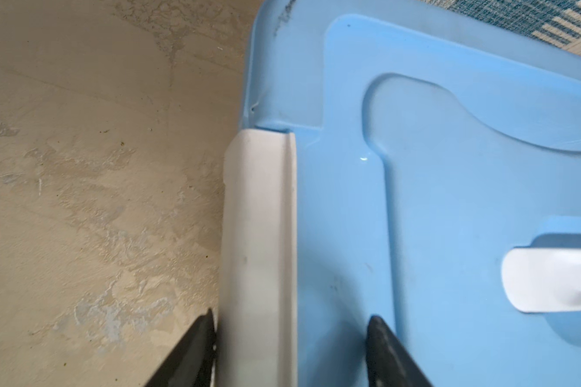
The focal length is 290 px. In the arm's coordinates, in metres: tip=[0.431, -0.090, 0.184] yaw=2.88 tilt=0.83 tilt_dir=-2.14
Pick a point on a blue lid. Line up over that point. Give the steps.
Blue lid: at (478, 144)
Where the gripper would land: (287, 335)
Error right in the image ~ 0.091 m
Error up in the image ~ 0.070 m
Image right, in the arm's axes = (cos(yaw), sin(yaw)) = (cos(2.88), sin(2.88)) = (-0.966, 0.259)
Image up, in the arm's axes = (-sin(yaw), cos(yaw)) = (-0.259, -0.966)
Move = error right * image right + error up * image up = 0.091 * (-0.966, 0.259) + 0.070 * (-0.259, -0.966) = (-0.106, -0.044) m
Goal = tip + move = (0.431, -0.090) + (-0.106, -0.044) = (0.325, -0.134) m
Distance to move = sqrt((-0.106)**2 + (-0.044)**2) = 0.115 m
Already lined up (within 0.02 m)? 0.115 >= 0.02, so no
